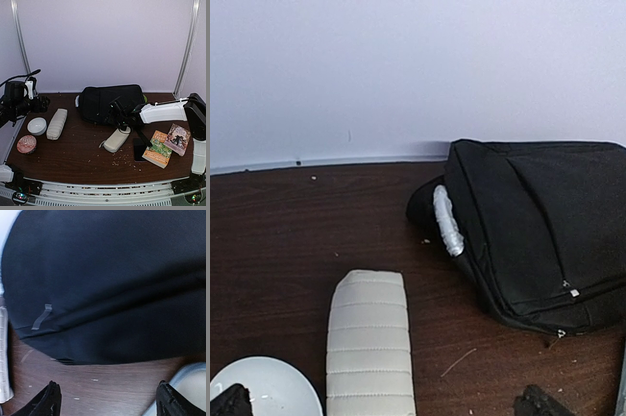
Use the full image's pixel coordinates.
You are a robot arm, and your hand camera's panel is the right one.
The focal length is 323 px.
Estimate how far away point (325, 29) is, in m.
0.384
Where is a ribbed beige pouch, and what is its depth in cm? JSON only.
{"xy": [367, 370], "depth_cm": 29.6}
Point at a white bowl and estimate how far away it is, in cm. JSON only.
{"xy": [267, 413], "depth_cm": 27.1}
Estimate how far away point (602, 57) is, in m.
0.424
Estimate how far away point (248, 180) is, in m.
0.517
